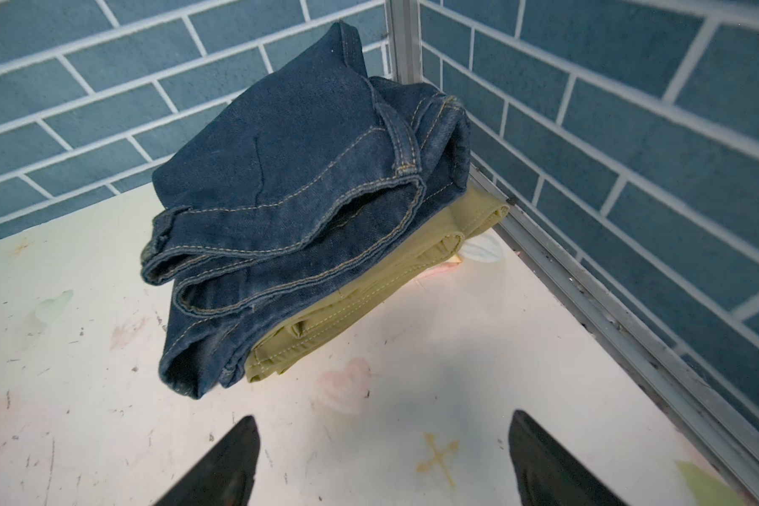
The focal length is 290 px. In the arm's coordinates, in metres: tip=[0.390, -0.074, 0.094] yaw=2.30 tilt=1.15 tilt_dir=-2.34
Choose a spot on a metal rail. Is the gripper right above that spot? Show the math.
Metal rail: at (581, 281)
Going straight down, the gripper lands at: (400, 460)
Offset right in the image ~ 0.166 m
Offset up in the image ~ 0.127 m
Image right, in the arm's axes = (cos(yaw), sin(yaw)) = (cos(2.30), sin(2.30)) = (-0.666, 0.746)
Image up, in the arm's axes = (-sin(yaw), cos(yaw)) = (-0.746, -0.666)
Move = offset right * image right + offset up * image up = 0.166 * (-0.666, 0.746) + 0.127 * (-0.746, -0.666) = (-0.205, 0.039) m
New position = tip + move = (0.390, -0.074) + (-0.205, 0.039) = (0.185, -0.035) m
Length of the move = sqrt((-0.205)**2 + 0.039**2) = 0.209 m
Lined up (within 0.02 m)? 0.209 >= 0.02, so no
